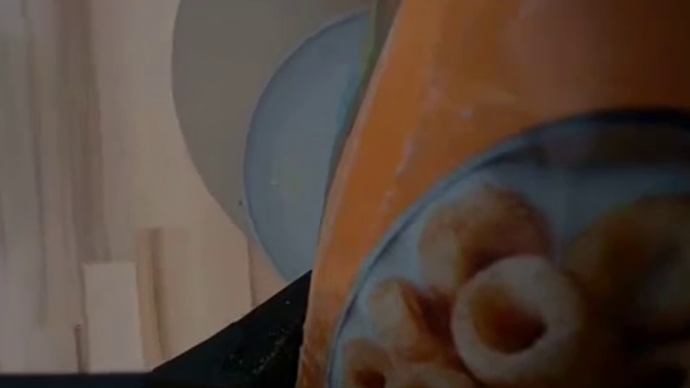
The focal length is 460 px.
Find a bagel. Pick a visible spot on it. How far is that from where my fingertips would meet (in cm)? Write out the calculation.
Where the fingertips would meet: pixel (427, 292), depth ≈ 11.0 cm
Bagel: pixel (485, 228), depth ≈ 5.3 cm
Forward = object depth - fingertip depth = 5.3 - 11.0 = -5.7 cm
Right of the fingertips ≈ 0.1 cm
Down from the fingertips ≈ -1.7 cm
Straight-line distance = √(forward² + right² + down²) = √((-5.7)² + 0.1² + (-1.7)²) = 5.9 cm
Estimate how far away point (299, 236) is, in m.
0.38
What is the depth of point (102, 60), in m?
0.37
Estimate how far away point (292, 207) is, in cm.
37.8
